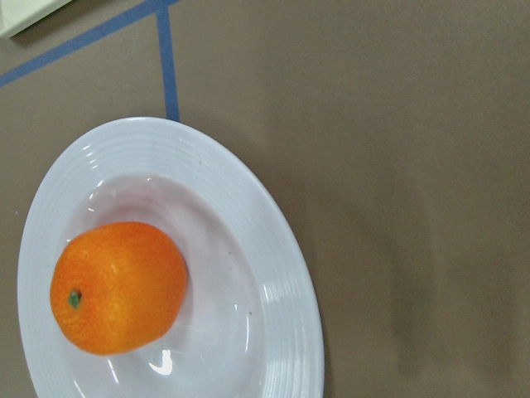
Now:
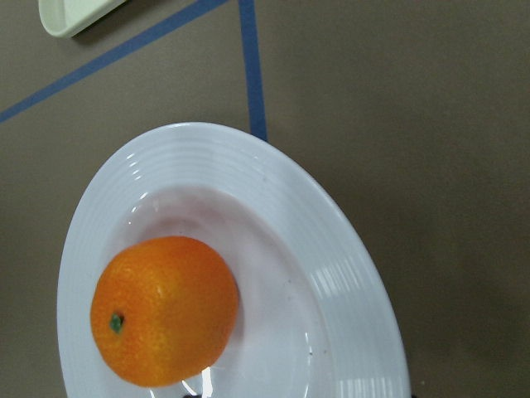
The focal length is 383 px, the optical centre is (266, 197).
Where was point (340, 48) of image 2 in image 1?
[236, 62]
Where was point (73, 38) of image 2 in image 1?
[11, 39]
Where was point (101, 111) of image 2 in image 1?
[39, 108]
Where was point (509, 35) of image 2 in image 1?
[351, 59]
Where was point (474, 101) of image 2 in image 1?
[328, 109]
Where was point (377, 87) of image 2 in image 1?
[263, 95]
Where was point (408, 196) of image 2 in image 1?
[286, 182]
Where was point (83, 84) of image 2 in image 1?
[21, 83]
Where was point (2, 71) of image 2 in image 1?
out of view
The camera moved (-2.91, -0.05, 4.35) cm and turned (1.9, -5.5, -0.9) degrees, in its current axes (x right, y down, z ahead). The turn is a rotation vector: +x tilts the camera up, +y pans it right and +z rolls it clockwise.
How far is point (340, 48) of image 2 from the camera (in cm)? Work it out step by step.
Match in image 1: (236, 62)
Lens distortion: small
With the camera's turn undone = (236, 62) rotated by (-1.9, 5.5, 0.9) degrees = (275, 76)
Shift in x = 275 - 340 = -65 px
Pixels from centre = 275 - 266 = 9 px
Depth = (focal length * move right - pixels from centre * move ahead) / shift = (383 * (-2.91) - 9 * 4.35) / (-65) = (-1114.53 - 39.15) / (-65) = -1153.68 / (-65) = 17.7 cm
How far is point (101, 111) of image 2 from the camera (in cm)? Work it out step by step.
Match in image 1: (39, 108)
Lens distortion: small
With the camera's turn undone = (39, 108) rotated by (-1.9, 5.5, 0.9) degrees = (89, 122)
Shift in x = 89 - 101 = -12 px
Pixels from centre = 89 - 266 = -177 px
Depth = (focal length * move right - pixels from centre * move ahead) / shift = (383 * (-2.91) - (-177) * 4.35) / (-12) = (-1114.53 - (-769.95)) / (-12) = -344.58 / (-12) = 28.7 cm
